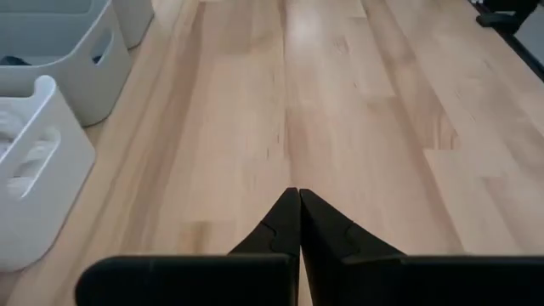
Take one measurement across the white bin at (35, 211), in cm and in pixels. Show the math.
Real size ≈ 13.6 cm
Edges: (47, 76), (47, 250)
Size in the image = 250 - 76 = 174 px
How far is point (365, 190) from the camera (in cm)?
25.3
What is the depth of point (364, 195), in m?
0.25
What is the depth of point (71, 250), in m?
0.21
